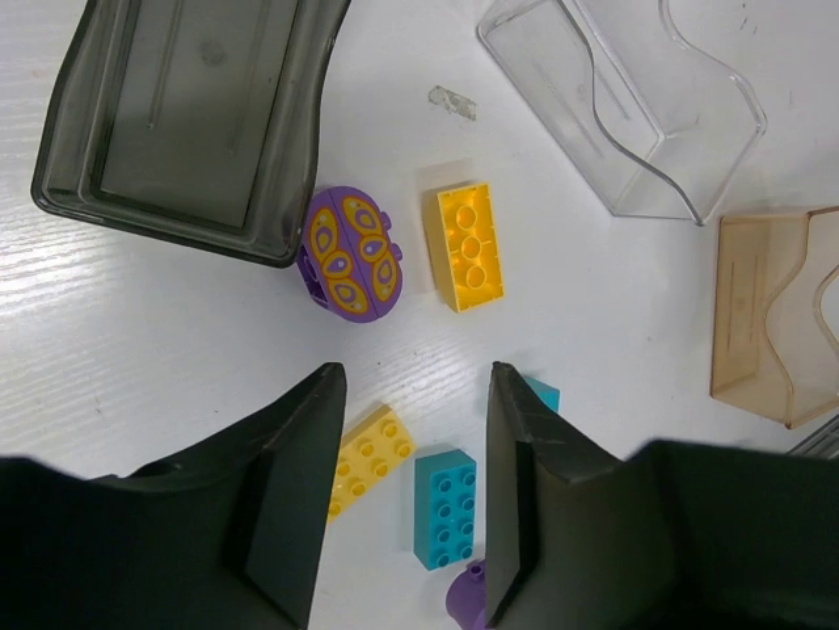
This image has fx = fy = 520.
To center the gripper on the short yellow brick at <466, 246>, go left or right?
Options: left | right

right

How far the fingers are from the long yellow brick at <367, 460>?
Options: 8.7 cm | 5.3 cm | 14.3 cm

14.3 cm

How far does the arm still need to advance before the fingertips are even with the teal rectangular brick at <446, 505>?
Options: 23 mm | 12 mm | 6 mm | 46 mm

23 mm

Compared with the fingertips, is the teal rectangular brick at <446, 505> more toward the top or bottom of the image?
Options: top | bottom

bottom

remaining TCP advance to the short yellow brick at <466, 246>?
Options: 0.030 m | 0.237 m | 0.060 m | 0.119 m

0.119 m

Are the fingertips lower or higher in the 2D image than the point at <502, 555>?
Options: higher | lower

higher

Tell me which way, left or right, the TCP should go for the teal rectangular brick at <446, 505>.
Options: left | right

right

